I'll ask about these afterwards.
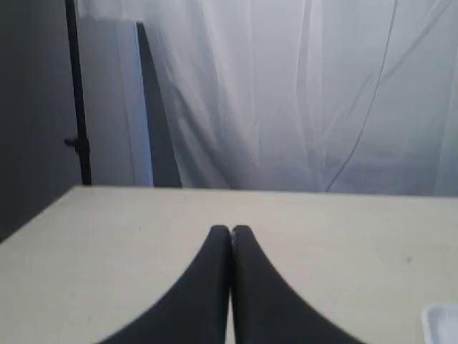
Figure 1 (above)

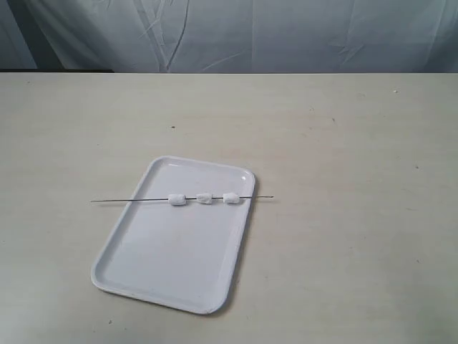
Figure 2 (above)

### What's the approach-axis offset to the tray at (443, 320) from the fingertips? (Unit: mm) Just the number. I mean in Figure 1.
195

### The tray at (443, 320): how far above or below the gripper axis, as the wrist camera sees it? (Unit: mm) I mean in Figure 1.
down by 227

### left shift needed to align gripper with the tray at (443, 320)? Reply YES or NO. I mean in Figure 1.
NO.

